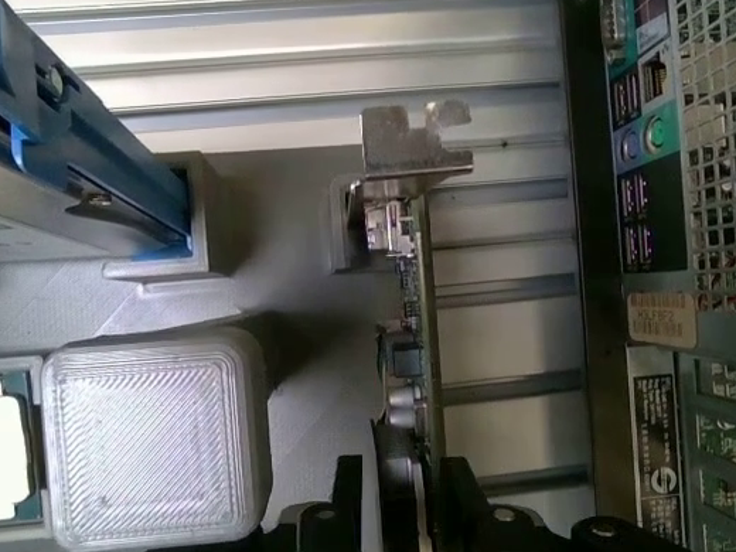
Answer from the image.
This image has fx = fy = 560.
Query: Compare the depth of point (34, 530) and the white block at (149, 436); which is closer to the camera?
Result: The closer one is the white block at (149, 436).
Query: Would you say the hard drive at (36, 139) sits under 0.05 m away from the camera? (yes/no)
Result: no
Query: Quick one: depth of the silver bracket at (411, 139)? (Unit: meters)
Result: It's 0.096 m away.
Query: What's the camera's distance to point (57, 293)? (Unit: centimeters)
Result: 20.5 cm.
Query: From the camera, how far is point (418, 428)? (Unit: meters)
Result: I'd say 0.140 m.
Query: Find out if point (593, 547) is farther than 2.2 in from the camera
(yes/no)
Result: yes
